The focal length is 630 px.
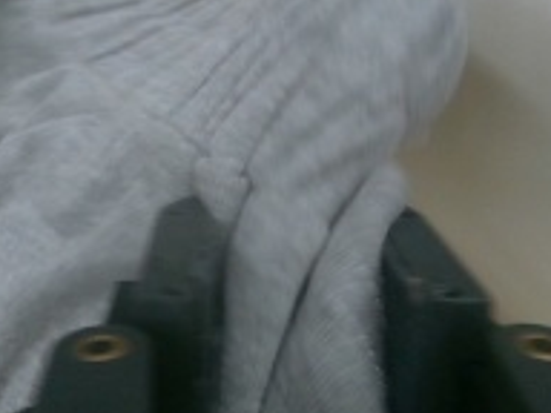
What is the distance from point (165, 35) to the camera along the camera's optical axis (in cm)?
16.0

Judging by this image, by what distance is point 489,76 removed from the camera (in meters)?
0.12

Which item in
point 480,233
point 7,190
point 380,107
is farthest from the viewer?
point 480,233

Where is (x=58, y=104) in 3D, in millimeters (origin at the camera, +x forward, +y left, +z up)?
(149, 53, 25)

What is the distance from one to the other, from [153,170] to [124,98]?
0.03m

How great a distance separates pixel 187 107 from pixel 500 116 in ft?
0.21

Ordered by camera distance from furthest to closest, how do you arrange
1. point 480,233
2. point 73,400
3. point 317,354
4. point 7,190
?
1. point 480,233
2. point 7,190
3. point 317,354
4. point 73,400

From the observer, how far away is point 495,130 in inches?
5.75

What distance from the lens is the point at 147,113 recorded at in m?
0.14

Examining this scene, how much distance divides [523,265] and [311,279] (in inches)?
3.59

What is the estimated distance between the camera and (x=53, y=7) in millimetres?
165

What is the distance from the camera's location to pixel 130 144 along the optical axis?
5.18 inches

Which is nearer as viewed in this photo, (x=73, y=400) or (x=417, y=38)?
(x=73, y=400)

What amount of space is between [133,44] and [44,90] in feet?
0.08

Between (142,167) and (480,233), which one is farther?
(480,233)

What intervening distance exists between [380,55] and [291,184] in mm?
30

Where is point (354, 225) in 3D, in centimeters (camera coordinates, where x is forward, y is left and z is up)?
(9.7, -1.2, -0.3)

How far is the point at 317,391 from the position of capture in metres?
0.09

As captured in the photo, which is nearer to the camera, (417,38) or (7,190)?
(417,38)

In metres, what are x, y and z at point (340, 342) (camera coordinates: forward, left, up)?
(0.088, -0.009, -0.019)

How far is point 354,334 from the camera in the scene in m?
0.09

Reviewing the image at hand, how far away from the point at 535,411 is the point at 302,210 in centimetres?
4.6

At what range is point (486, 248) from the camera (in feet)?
0.56
